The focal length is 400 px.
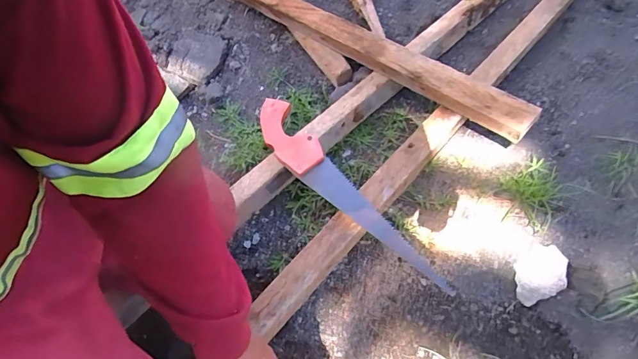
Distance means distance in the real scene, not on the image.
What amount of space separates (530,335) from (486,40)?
0.563 meters

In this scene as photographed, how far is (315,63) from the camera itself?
35.35 inches

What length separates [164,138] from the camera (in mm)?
295

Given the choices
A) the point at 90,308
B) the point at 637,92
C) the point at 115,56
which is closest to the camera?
the point at 115,56

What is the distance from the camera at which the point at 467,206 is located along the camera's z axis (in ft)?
2.176

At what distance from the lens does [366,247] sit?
66.7 cm

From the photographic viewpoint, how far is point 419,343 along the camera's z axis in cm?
57.3

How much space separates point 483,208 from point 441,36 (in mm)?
355

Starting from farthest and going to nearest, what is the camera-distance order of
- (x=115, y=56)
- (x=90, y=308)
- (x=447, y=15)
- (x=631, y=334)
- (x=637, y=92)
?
(x=447, y=15) → (x=637, y=92) → (x=631, y=334) → (x=90, y=308) → (x=115, y=56)

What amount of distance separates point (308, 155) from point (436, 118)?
0.236 metres

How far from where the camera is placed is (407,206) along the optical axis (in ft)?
2.264

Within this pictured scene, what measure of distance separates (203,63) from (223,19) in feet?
0.454

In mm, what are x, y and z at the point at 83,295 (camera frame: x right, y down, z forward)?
(-254, 125, 428)

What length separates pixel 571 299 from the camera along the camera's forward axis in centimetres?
56.2

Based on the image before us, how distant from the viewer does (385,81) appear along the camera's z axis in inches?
29.60

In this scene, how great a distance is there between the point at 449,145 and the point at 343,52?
28.2 centimetres

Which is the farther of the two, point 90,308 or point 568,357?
point 568,357

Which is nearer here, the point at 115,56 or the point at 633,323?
the point at 115,56

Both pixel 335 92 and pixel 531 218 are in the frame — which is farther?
pixel 335 92

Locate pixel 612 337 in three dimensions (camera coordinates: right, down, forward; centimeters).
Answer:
(39.8, 21.4, 53.7)

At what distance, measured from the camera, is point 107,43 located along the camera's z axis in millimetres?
247

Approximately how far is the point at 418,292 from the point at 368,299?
0.256 feet

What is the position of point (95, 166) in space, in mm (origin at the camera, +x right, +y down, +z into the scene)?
(-152, -8, 270)
